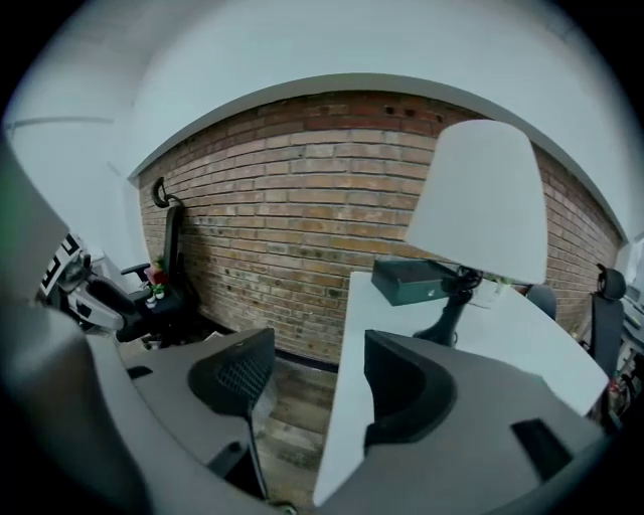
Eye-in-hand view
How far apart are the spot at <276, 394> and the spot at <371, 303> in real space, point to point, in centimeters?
About 85cm.
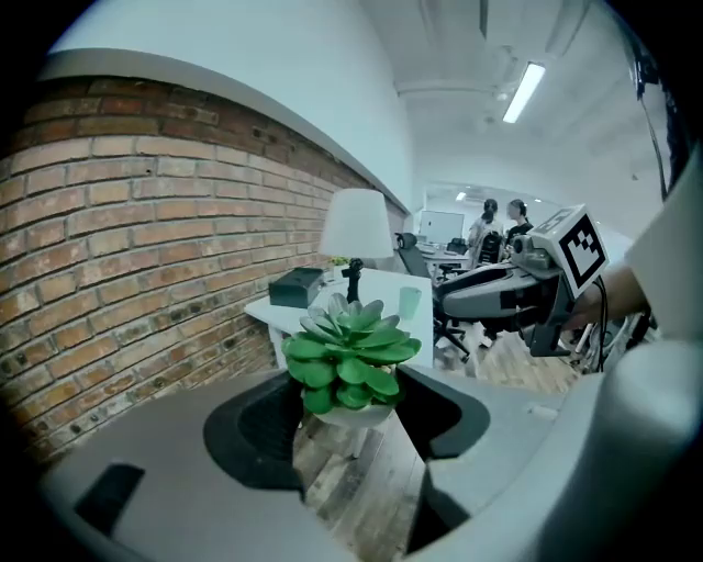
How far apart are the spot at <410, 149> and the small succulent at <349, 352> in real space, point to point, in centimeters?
About 314cm.
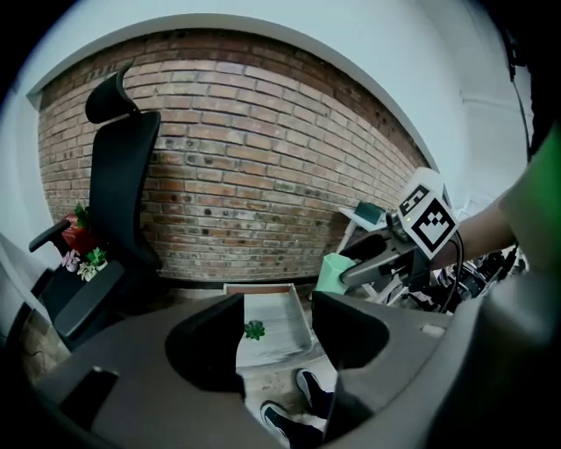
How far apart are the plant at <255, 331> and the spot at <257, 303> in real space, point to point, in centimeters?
About 17cm.
